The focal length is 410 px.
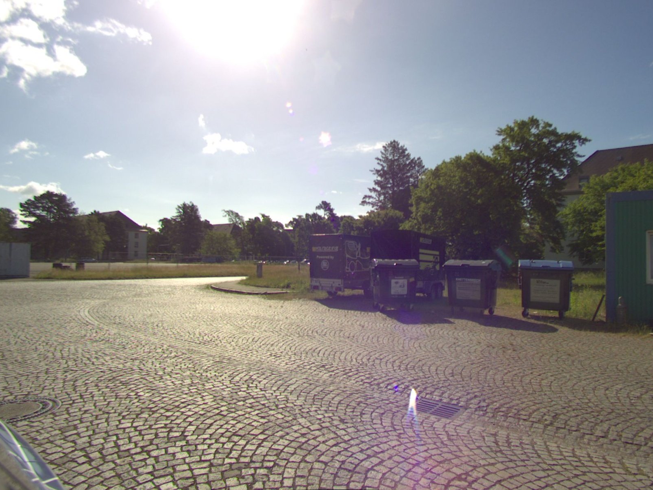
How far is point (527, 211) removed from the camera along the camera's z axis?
36.2 meters

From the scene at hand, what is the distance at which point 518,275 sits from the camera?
10.7 meters

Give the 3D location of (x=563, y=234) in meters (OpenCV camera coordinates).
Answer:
(19.29, -0.81, 32.54)

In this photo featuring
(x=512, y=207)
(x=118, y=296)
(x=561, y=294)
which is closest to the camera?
(x=561, y=294)

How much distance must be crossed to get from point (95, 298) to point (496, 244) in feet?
82.1

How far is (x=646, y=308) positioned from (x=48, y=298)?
18085 mm

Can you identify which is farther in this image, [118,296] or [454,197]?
[454,197]

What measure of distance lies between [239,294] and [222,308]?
586 centimetres

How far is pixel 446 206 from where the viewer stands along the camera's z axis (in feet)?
98.1

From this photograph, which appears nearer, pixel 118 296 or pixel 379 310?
pixel 379 310

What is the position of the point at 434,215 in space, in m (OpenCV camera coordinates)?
(8.37, -2.20, 31.35)

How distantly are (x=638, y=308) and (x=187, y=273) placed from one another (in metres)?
36.1

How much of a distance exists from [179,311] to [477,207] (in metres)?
25.8

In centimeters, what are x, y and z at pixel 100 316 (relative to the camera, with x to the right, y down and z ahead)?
(-576, 177, 1059)

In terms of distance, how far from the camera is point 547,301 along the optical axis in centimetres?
998

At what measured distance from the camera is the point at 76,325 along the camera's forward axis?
9241mm

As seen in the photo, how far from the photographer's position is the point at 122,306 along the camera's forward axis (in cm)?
1250

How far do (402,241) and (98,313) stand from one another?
9.12 metres

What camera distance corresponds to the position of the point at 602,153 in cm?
6314

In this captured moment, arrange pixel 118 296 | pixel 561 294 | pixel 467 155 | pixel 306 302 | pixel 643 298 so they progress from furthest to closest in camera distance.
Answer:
pixel 467 155 > pixel 118 296 > pixel 306 302 > pixel 561 294 > pixel 643 298

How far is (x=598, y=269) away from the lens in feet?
186

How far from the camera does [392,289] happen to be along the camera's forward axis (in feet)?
36.4

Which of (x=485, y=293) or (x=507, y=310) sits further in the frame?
(x=507, y=310)
